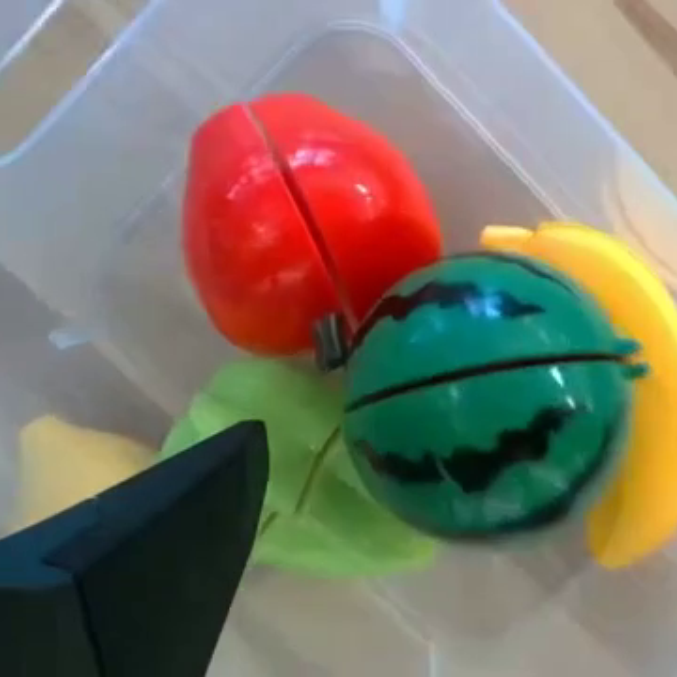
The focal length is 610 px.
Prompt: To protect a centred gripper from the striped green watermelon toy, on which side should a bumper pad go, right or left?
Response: Right

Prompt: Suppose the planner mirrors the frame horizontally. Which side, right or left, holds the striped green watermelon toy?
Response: Left

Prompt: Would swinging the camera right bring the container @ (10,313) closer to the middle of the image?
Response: No

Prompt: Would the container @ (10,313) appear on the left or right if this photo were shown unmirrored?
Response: Left

